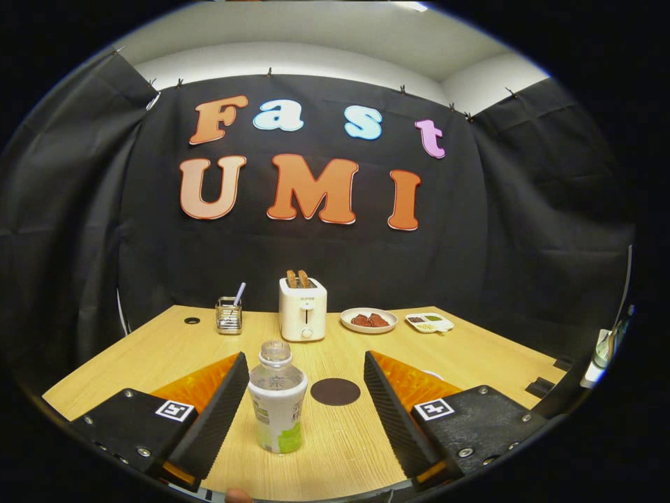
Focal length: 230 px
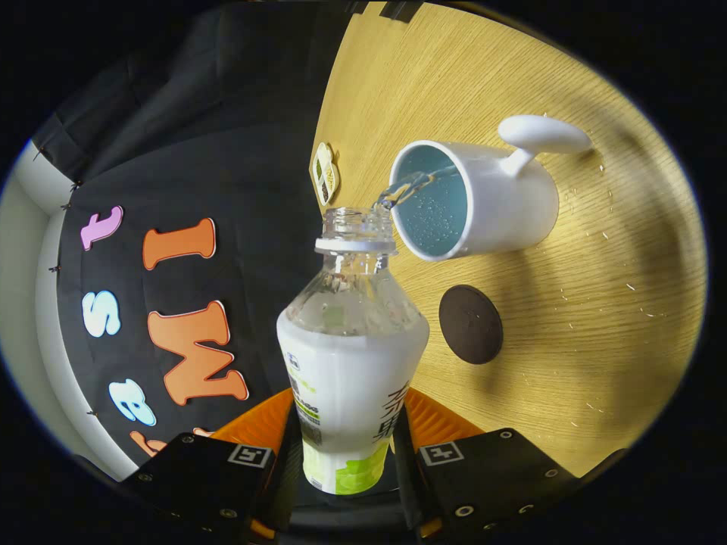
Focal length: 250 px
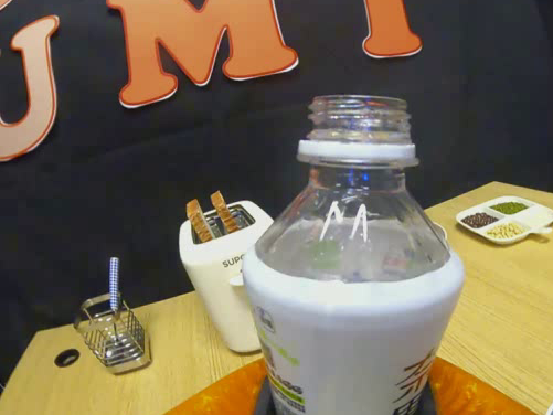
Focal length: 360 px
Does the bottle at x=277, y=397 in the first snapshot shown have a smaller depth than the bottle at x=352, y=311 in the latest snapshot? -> No
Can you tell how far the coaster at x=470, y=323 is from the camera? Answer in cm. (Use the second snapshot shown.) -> Approximately 25.6 centimetres
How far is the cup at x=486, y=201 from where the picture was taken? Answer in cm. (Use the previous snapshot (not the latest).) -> Approximately 10.5 centimetres
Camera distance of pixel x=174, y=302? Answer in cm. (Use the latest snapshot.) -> Approximately 58.1 centimetres
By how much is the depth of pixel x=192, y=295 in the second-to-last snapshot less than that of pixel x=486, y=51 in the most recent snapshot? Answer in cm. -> 9.5 centimetres
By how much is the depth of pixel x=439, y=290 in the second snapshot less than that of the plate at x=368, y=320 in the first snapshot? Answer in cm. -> 37.9 centimetres
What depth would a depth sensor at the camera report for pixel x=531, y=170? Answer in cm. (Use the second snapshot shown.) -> Approximately 11.2 centimetres
